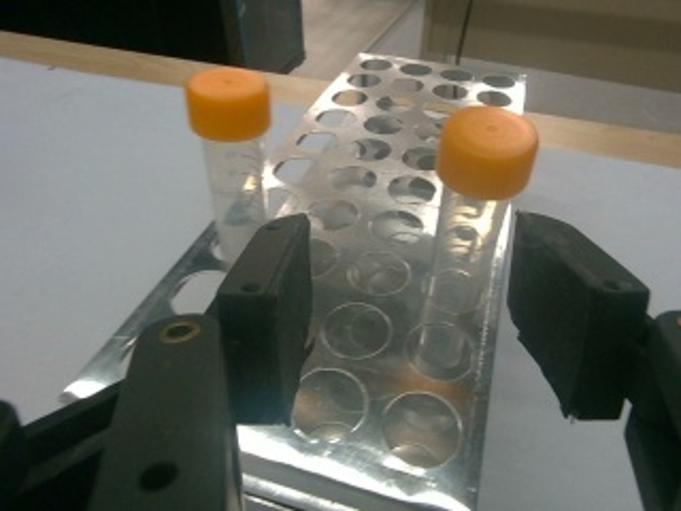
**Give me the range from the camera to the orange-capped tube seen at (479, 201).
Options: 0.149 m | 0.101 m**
0.101 m

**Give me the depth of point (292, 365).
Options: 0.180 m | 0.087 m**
0.087 m

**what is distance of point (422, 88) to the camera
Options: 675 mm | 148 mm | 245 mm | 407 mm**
245 mm

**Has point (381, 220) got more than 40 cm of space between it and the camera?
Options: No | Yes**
No

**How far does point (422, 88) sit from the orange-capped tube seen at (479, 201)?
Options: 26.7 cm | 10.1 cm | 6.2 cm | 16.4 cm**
16.4 cm

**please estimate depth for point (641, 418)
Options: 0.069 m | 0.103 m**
0.069 m

